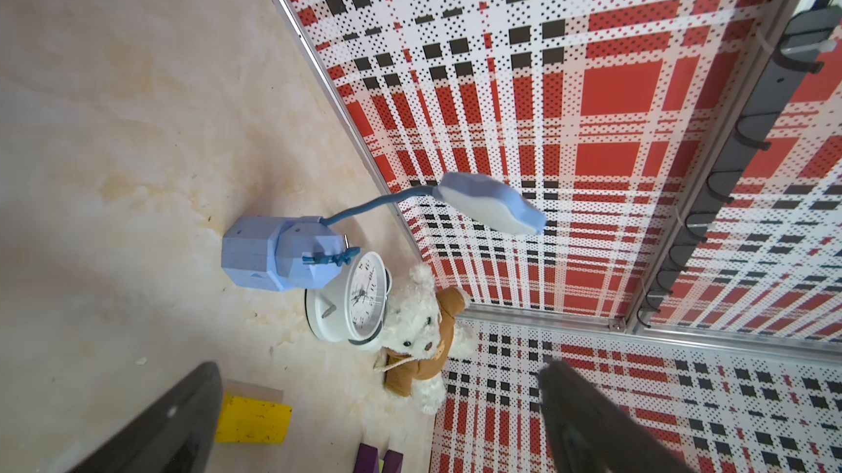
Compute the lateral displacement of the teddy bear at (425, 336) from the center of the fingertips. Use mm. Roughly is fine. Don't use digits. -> right: sixty-nine millimetres
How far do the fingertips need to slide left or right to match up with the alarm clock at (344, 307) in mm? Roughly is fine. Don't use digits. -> left: thirty-eight millimetres
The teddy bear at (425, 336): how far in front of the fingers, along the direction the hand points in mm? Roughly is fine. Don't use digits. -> two hundred eighty-six millimetres
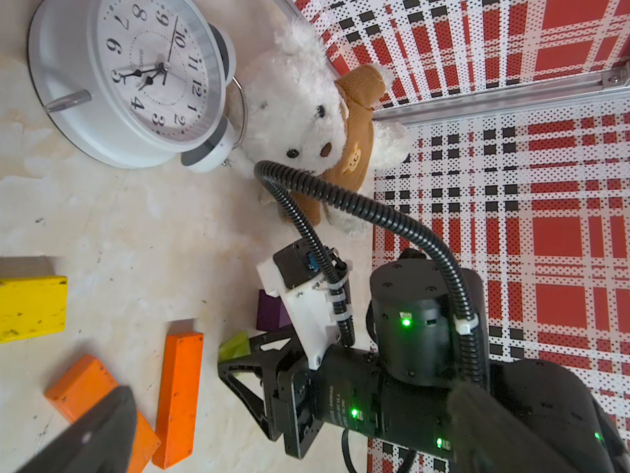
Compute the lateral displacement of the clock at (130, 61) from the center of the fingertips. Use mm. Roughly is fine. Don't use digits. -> left: ninety-five millimetres
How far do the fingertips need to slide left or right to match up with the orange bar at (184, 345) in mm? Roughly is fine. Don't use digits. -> left: eighty-five millimetres
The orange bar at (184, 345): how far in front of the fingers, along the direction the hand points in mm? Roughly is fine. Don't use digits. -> one hundred thirty-five millimetres
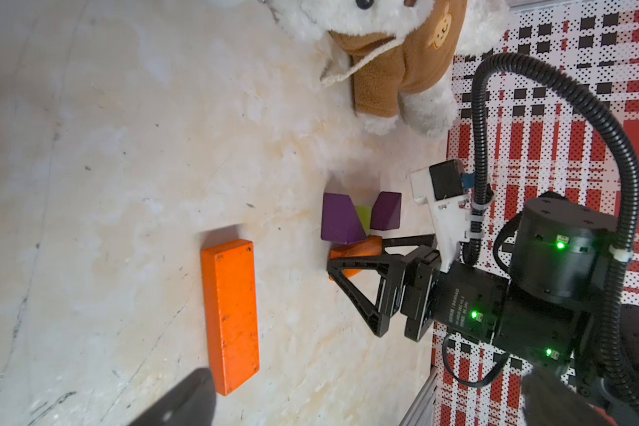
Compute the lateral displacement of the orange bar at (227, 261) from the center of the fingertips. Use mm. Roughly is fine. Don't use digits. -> left: eighty-six millimetres
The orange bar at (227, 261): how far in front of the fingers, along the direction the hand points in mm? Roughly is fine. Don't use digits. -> ninety-seven millimetres
